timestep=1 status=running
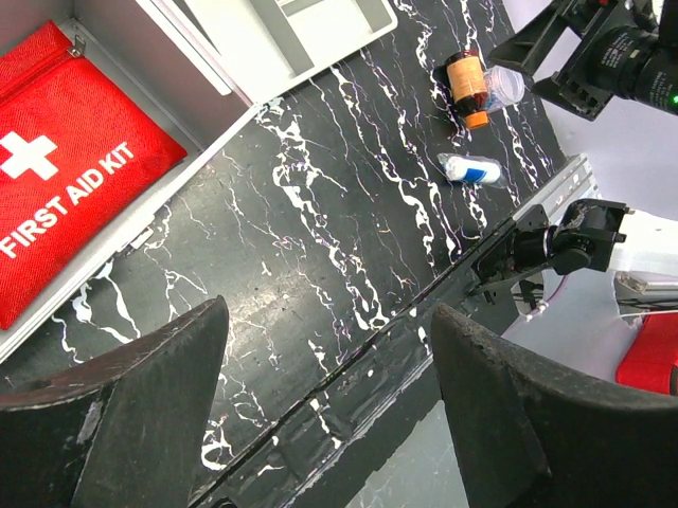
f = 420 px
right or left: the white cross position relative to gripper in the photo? left
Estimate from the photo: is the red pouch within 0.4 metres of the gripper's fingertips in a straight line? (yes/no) yes
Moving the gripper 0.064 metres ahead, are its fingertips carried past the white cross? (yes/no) no
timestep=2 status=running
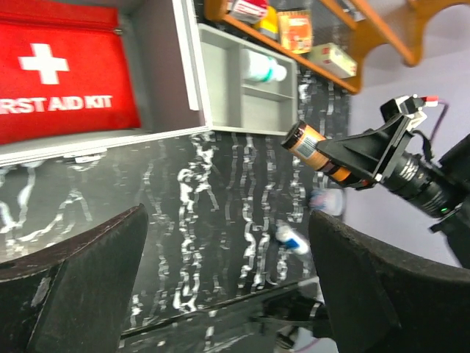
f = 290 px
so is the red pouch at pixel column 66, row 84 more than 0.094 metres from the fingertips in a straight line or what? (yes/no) yes
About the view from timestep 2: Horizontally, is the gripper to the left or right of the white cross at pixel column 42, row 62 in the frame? right
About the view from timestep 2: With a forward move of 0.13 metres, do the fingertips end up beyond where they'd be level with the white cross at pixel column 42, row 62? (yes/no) no
